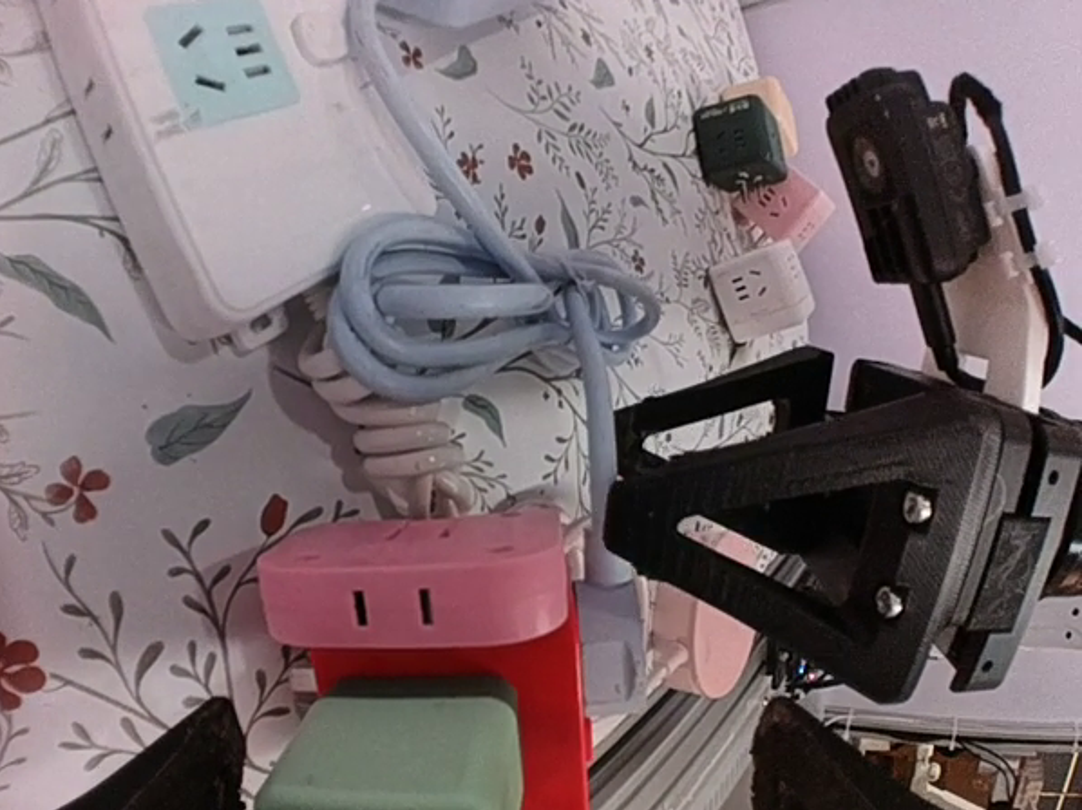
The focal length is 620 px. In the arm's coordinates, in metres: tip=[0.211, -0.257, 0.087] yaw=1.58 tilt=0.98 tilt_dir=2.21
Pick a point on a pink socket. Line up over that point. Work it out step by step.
Pink socket: at (480, 579)
Going straight down, the gripper lands at: (473, 735)
Error right in the picture ≈ 0.007 m
Error up in the picture ≈ 0.027 m
Picture right, in the arm's axes = (cos(yaw), sin(yaw)) = (cos(1.58), sin(1.58)) = (-0.009, 1.000)
Picture up, in the arm's axes = (-sin(yaw), cos(yaw)) = (-1.000, -0.009)
Move = error right × picture right + error up × picture up = 0.007 × (-0.009, 1.000) + 0.027 × (-1.000, -0.009) = (-0.027, 0.007) m
New position = tip + move = (0.211, -0.257) + (-0.027, 0.007) = (0.184, -0.250) m
Distance to move = √((-0.027)² + 0.007²) = 0.028 m
Lined up already (within 0.02 m)? 0.028 ≥ 0.02, so no
